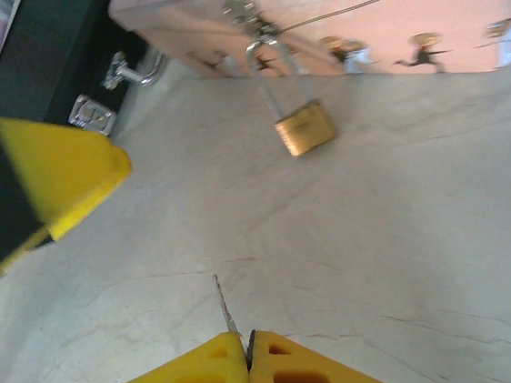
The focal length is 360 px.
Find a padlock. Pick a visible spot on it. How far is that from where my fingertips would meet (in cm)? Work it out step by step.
Where the fingertips would meet: at (248, 354), depth: about 9.3 cm
Padlock: at (306, 127), depth: about 21.7 cm
Ahead = object depth - fingertip depth = 21.7 - 9.3 = 12.4 cm
Right of the fingertips: about 3.7 cm
Down from the fingertips: about -9.1 cm
Total distance = sqrt(ahead^2 + right^2 + down^2) = sqrt(12.4^2 + 3.7^2 + (-9.1)^2) = 15.8 cm
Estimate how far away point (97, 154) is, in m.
0.13
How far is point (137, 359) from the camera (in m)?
0.28
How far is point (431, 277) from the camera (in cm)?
17.8
